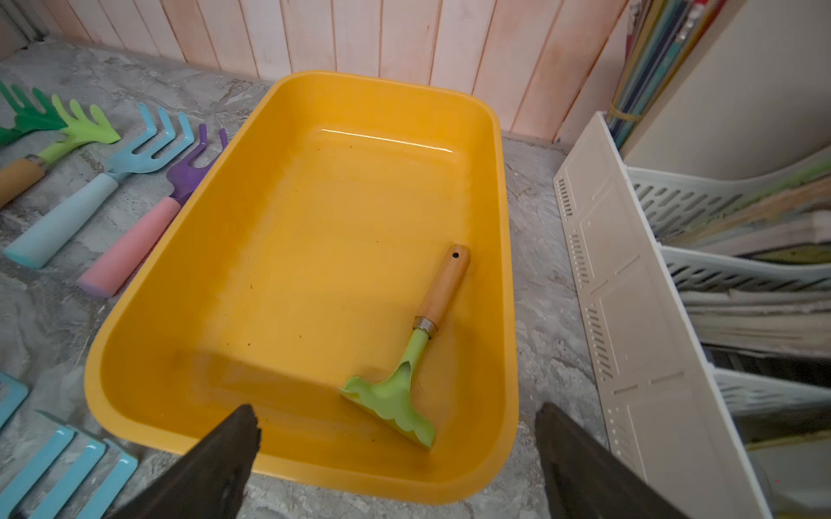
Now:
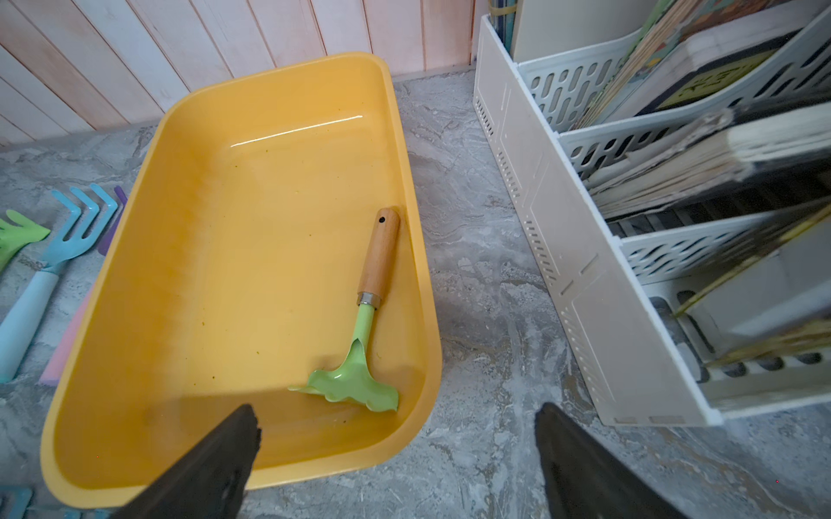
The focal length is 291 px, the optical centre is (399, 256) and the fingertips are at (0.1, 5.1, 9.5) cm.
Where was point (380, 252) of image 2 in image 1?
[448, 285]
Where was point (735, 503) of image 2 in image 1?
out of view
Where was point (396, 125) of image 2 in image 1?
[501, 178]
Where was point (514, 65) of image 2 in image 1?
[624, 167]
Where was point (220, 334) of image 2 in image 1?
[265, 304]
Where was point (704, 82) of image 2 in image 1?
[805, 252]
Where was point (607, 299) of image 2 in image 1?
[682, 419]
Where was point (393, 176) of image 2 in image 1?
[469, 218]
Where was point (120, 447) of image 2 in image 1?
[149, 382]
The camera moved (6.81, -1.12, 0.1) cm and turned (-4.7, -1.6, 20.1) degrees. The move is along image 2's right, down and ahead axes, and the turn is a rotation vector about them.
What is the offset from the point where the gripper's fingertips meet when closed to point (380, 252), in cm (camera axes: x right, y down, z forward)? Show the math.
In image 1: (448, 285)
Lens distortion: small
Without the rotation = (448, 285) rotated by (4.7, 1.6, -20.1) degrees = (459, 242)
Shift in x = 459 - 380 = 79 px
Pixels from centre = 459 - 399 = 60 px
Depth = (focal length × move right - pixels from centre × move ahead) / shift = (291 × 6.81 - 60 × 0.1) / 79 = (1981.71 - 6) / 79 = 1975.71 / 79 = 25.0 cm
Right of the camera = (x - centre x) × depth / focal length = (380 - 399) × 25.0 / 291 = -1.6 cm
Down from the camera = (y - centre y) × depth / focal length = (252 - 256) × 25.0 / 291 = -0.3 cm
Offset = (right, down, depth) - fingertips = (-1.6, -0.3, 25.0) - (0.1, 5.1, 9.5) = (-1.7, -5.4, 15.5) cm
If I closed now, would that point be between the fingertips? no
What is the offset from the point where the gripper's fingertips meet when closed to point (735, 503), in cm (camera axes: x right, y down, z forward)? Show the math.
In image 1: out of view, so can't triangulate
Estimated depth ≈ 17.1 cm
Right of the camera ≈ 19.8 cm
Down from the camera ≈ 13.6 cm
Offset = (right, down, depth) - fingertips = (19.8, 13.6, 17.1) - (0.1, 5.1, 9.5) = (19.7, 8.5, 7.6) cm
If I closed now, would that point be between the fingertips? no
